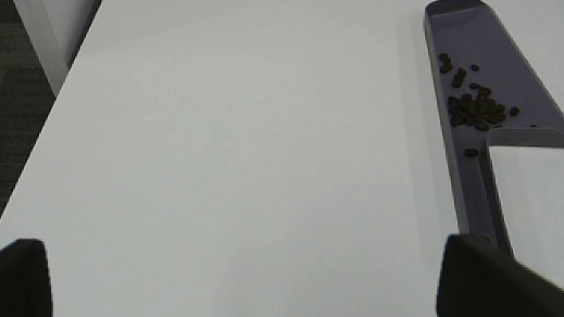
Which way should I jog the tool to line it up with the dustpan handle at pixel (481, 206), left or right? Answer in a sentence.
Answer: Relative to the end effector, the dustpan handle at pixel (481, 206) falls on the right.
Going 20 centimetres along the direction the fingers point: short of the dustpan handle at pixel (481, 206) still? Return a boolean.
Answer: true
